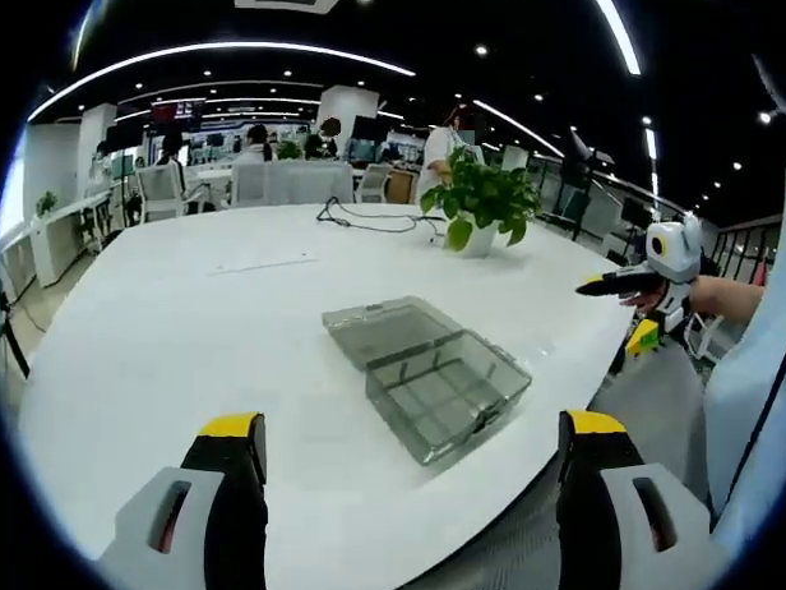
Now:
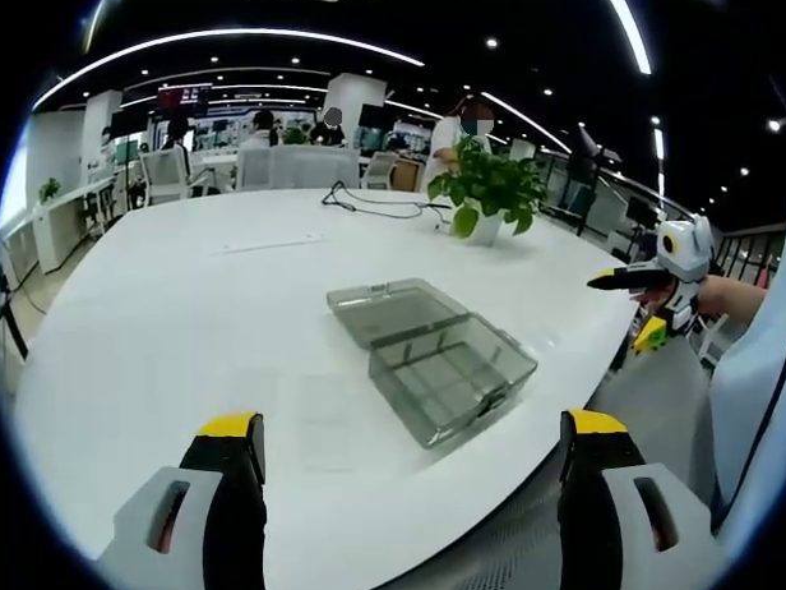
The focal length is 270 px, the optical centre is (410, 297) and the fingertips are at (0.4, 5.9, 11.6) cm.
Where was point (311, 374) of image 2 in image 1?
[309, 394]
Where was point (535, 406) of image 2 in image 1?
[530, 421]
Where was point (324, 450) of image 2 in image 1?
[322, 468]
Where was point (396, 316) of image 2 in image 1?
[391, 335]
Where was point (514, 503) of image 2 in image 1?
[511, 517]
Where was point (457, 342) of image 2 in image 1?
[452, 359]
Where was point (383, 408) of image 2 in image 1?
[380, 426]
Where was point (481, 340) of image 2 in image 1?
[476, 356]
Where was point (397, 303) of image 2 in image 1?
[392, 322]
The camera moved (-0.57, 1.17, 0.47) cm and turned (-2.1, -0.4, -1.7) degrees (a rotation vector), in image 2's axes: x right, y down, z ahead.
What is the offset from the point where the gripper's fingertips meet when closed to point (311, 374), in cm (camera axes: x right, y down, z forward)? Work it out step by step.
Same point in image 1: (309, 394)
Lens distortion: small
With the camera's turn undone = (309, 394) rotated by (2.1, 0.4, 1.7) degrees = (310, 380)
Disparity in y = 380 − 374 = 6 px, too small to triangulate
Estimated depth ≈ 26.4 cm
Right of the camera ≈ -10.4 cm
Down from the camera ≈ 8.2 cm
From the fingertips = (right, down, depth) − fingertips = (-10.4, 8.2, 26.4) − (0.4, 5.9, 11.6) = (-10.8, 2.3, 14.8) cm
Would the fingertips close on that exact spot? no
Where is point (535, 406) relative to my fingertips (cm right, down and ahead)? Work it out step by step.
Same point in image 1: (530, 421)
Lens distortion: too large to triangulate
Estimated depth ≈ 28.2 cm
Right of the camera ≈ 15.2 cm
Down from the camera ≈ 13.2 cm
From the fingertips = (right, down, depth) − fingertips = (15.2, 13.2, 28.2) − (0.4, 5.9, 11.6) = (14.8, 7.3, 16.6) cm
Would the fingertips close on that exact spot? no
